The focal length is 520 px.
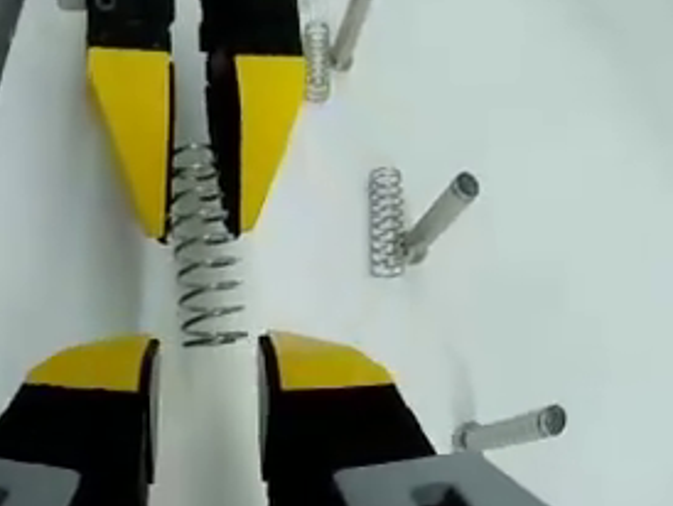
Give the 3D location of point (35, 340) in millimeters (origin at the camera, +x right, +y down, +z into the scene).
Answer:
(-111, 40, 176)

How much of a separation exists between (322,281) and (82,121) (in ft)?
0.45

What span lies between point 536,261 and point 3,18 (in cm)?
33.9

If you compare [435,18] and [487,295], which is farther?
[435,18]

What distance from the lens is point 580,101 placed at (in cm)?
34.3

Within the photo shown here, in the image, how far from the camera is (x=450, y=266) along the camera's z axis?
249 mm

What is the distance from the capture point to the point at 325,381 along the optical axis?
0.10m

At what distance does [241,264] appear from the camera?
0.717 ft

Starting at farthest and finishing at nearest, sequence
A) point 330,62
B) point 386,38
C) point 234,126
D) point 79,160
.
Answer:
point 386,38 > point 330,62 > point 79,160 > point 234,126

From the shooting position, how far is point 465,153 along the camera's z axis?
28.5cm

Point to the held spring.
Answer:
(210, 256)

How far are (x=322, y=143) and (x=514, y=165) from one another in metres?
0.12

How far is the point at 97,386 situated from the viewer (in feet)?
0.28

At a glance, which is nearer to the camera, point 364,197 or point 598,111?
point 364,197

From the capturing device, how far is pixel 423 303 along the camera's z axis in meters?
0.24

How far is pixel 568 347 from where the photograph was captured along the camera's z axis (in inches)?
9.83

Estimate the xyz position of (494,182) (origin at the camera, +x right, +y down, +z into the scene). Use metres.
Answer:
(0.089, -0.034, 0.281)

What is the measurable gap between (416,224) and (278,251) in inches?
2.41
